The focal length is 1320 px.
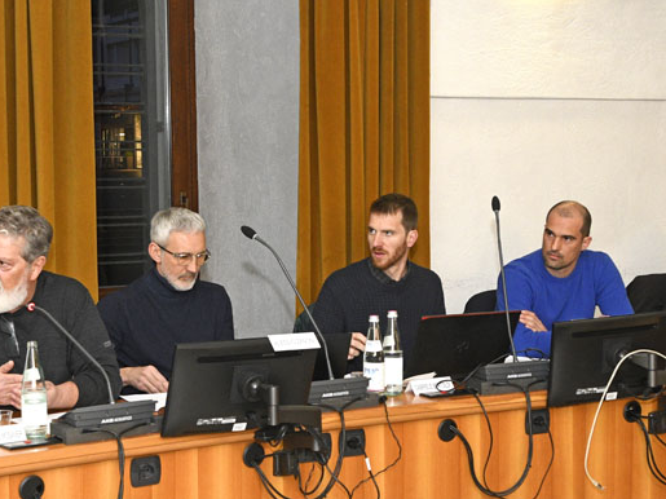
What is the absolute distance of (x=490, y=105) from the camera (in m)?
5.31

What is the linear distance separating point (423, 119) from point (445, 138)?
0.16 m

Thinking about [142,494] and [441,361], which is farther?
[441,361]

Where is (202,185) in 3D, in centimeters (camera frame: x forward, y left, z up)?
(555, 54, 27)

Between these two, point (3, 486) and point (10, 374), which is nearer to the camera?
point (3, 486)

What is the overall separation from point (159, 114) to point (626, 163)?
1963 millimetres

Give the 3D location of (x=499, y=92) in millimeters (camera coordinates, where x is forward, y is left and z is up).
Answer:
(5296, -663, 623)

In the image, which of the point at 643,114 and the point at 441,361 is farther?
the point at 643,114

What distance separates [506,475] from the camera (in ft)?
12.5

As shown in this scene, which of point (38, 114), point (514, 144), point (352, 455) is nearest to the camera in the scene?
point (352, 455)

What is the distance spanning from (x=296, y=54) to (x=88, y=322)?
176cm

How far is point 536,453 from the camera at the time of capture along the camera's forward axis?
3841 mm

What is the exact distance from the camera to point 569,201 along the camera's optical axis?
16.4 feet

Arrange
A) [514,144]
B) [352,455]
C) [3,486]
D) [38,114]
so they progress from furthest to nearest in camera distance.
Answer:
[514,144], [38,114], [352,455], [3,486]

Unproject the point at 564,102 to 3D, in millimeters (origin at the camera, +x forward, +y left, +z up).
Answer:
(5462, -950, 601)

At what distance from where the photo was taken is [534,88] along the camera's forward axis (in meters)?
5.36

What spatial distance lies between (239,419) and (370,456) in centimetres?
47

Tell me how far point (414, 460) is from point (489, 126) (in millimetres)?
2027

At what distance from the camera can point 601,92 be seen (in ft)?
18.1

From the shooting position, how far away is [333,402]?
3585mm

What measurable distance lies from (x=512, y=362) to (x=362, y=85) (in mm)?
1485

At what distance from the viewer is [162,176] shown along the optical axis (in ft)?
17.9

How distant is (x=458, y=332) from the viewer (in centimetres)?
378
